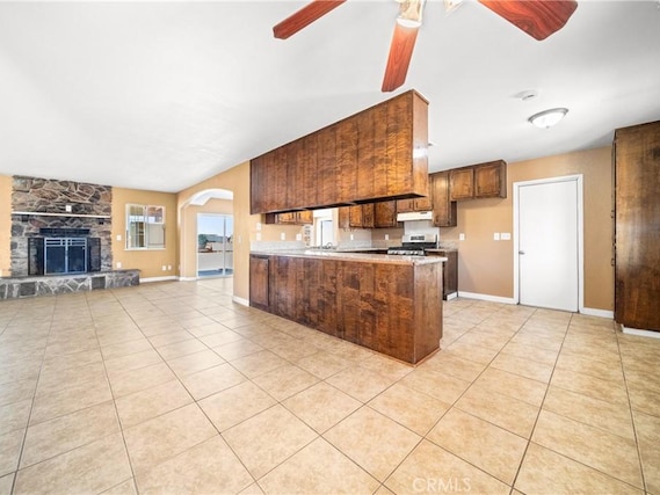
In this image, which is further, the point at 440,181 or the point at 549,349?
the point at 440,181

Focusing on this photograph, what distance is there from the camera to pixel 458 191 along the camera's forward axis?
5.21 meters

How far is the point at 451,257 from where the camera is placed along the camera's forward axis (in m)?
5.41

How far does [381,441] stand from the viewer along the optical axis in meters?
1.60

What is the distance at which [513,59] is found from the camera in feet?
7.12

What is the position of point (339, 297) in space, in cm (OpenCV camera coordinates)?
(9, 57, 314)

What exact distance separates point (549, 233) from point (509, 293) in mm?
1164

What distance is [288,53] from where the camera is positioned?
1990mm

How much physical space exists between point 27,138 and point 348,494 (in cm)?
537

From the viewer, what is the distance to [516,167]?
4916 millimetres

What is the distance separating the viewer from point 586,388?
2220 mm

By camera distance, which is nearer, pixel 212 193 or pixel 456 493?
pixel 456 493

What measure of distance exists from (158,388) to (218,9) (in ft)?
8.67

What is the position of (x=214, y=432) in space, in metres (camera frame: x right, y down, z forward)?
(-0.70, 1.11, 1.60)

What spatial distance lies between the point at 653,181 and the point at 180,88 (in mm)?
5089

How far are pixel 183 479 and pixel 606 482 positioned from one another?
2.01 metres

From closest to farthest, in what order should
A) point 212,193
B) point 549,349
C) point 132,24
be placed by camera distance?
1. point 132,24
2. point 549,349
3. point 212,193

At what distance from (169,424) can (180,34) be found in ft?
8.33

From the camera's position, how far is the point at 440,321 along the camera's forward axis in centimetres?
296

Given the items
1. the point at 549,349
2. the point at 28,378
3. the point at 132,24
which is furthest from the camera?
the point at 549,349

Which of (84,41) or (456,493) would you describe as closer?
(456,493)

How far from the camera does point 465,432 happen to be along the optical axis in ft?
5.54

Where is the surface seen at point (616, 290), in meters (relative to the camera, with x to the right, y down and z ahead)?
(3.51, 0.53, 3.60)
